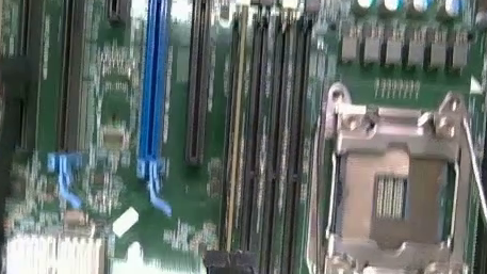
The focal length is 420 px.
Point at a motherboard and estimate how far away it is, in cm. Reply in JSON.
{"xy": [255, 64], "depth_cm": 20.1}
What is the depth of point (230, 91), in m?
0.20
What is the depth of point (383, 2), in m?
0.20
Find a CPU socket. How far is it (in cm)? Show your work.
Location: (394, 229)
Opposite edges: (330, 190), (468, 198)
Span in the image = √((468 - 330)² + (198 - 190)²) = 138 px
Real span ≈ 6.7 cm
Depth = focal length · real span / span in the image = 420 · 6.7 / 138 = 20.4 cm
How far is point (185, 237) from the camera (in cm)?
20.6
